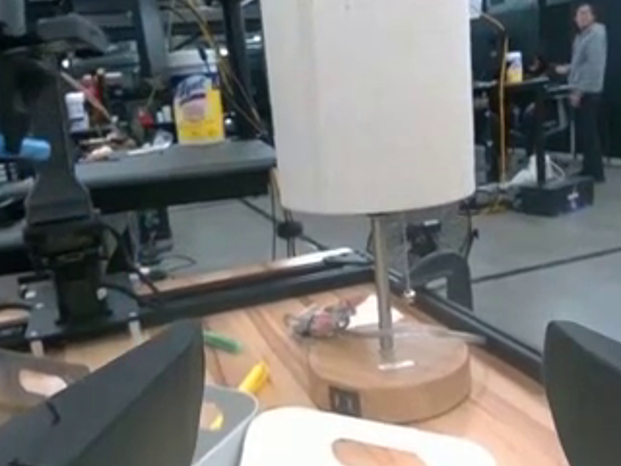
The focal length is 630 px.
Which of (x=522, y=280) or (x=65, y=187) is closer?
(x=65, y=187)

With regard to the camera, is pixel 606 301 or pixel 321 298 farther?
pixel 606 301

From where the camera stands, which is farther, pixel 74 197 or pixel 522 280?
pixel 522 280

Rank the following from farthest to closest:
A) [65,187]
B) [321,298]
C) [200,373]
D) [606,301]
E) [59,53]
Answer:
1. [606,301]
2. [321,298]
3. [65,187]
4. [59,53]
5. [200,373]

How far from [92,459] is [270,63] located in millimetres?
407

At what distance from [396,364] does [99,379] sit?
0.457 m

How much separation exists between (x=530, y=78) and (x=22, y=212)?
462.4 cm

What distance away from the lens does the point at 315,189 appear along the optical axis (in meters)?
0.444

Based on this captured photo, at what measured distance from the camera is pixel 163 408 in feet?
0.272

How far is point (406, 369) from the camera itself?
19.89 inches

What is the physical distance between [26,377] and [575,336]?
0.645 m

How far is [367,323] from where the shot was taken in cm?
58.9

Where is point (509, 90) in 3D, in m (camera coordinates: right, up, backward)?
(1.592, 1.141, -5.022)

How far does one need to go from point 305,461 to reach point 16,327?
53.3 cm

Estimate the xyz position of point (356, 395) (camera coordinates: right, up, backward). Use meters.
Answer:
(0.036, -0.127, -0.490)

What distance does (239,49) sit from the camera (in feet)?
4.897

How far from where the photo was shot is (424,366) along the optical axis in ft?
1.671

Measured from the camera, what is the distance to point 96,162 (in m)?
1.258

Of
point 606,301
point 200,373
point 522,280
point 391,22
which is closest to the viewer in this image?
point 200,373

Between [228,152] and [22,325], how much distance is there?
0.601m

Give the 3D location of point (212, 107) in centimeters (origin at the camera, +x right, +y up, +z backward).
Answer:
(-23.1, 29.4, -148.6)

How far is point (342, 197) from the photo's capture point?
0.432 meters

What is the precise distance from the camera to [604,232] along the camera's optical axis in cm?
416.4
